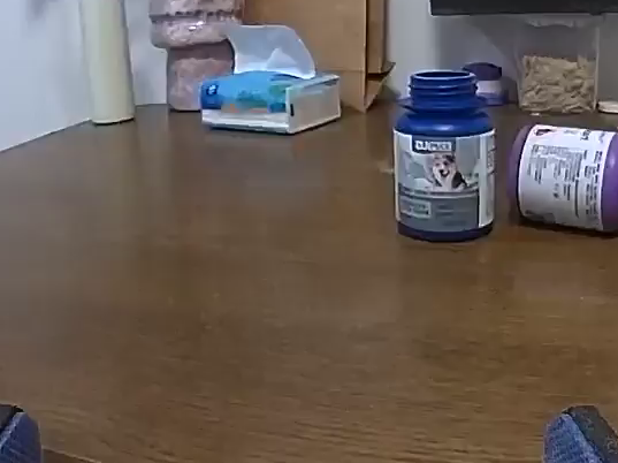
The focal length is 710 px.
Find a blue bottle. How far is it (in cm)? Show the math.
Pixel: (443, 159)
Edge pixels: (444, 70), (444, 242)
Size in the image = 242 - 70 = 172 px
Physical size: about 10.3 cm
Depth = focal length * physical size / size in the image = 710 * 10.3 / 172 = 42.5 cm
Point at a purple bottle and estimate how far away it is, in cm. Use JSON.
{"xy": [587, 177], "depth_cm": 40.2}
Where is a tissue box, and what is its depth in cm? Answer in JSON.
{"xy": [272, 97], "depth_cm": 76.3}
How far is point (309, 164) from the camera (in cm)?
64.6
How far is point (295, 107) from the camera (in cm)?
76.1
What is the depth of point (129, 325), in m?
0.351
